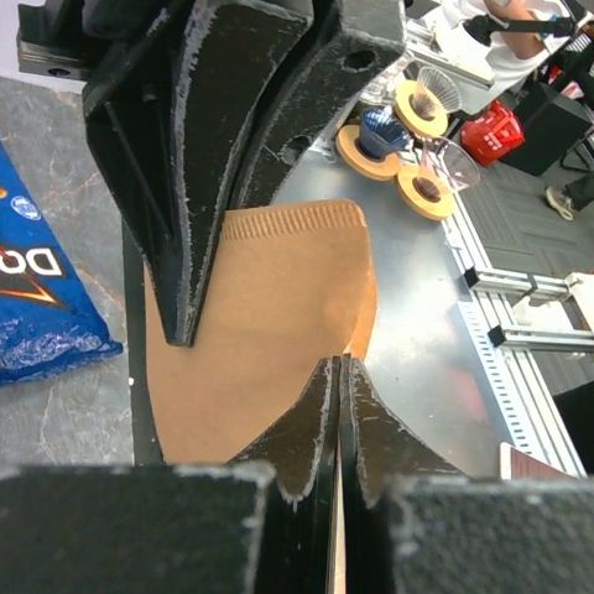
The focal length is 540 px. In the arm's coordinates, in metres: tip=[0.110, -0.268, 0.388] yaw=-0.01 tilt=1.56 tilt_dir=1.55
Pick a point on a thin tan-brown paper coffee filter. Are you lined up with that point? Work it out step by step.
Thin tan-brown paper coffee filter: pixel (292, 293)
Spot straight below the gripper: below the image
Error right in the image ≈ -0.017 m
Error up in the image ≈ 0.018 m
Image right, in the arm's axes = (cos(yaw), sin(yaw)) = (cos(-0.01), sin(-0.01)) = (1.000, -0.010)
Image up, in the arm's axes = (-sin(yaw), cos(yaw)) = (0.010, 1.000)
Move = error right × image right + error up × image up = -0.017 × (1.000, -0.010) + 0.018 × (0.010, 1.000) = (-0.017, 0.018) m
Target = tip + move = (0.110, -0.268) + (-0.017, 0.018) = (0.093, -0.250) m
Distance to move = √((-0.017)² + 0.018²) = 0.025 m
Lined up (within 0.02 m)? 0.025 ≥ 0.02, so no
